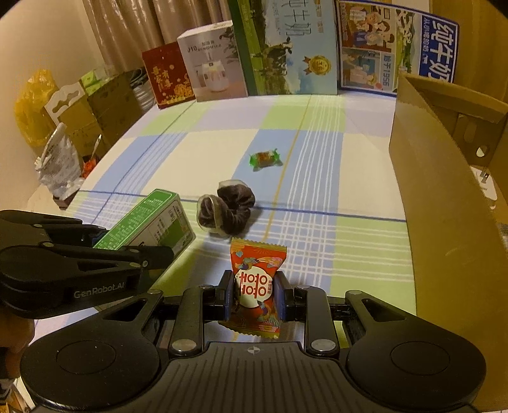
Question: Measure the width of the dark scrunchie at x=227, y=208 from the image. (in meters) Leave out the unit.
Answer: 0.060

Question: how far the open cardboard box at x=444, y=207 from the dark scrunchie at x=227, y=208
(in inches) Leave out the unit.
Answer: 8.0

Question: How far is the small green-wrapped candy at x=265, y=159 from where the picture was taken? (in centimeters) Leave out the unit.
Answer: 32.6

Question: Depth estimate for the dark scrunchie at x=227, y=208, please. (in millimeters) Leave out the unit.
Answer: 244

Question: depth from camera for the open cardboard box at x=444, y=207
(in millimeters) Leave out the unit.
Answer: 136

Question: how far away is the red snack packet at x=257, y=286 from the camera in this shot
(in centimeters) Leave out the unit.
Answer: 13.6

